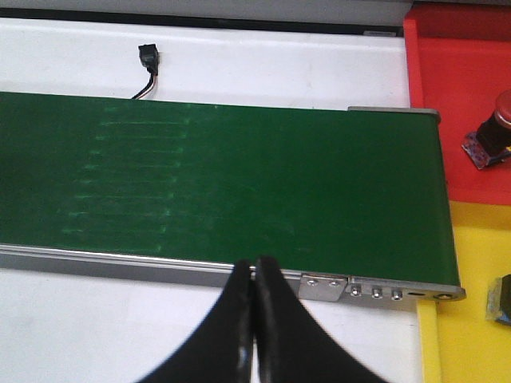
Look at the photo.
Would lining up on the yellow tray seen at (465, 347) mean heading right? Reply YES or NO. YES
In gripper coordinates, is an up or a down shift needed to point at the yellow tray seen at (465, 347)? down
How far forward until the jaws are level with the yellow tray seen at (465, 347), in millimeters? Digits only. 153
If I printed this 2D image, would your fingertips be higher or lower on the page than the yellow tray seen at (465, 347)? higher
